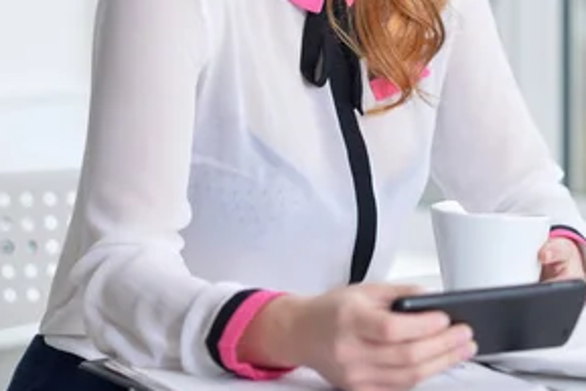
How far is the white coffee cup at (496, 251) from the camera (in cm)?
234.1
